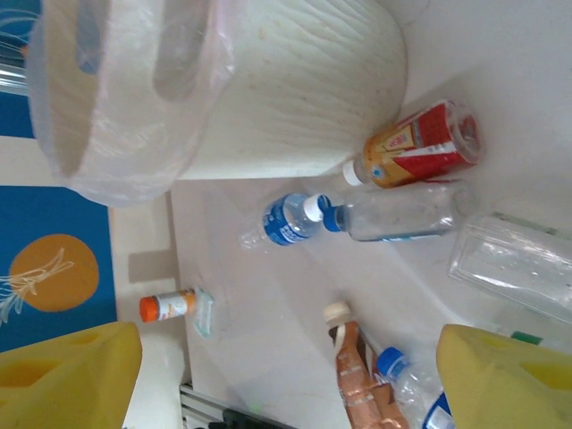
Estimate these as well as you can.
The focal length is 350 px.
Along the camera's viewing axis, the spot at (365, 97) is 34 cm out.
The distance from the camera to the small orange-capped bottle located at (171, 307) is 72 cm.
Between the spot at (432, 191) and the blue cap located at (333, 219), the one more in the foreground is the spot at (432, 191).
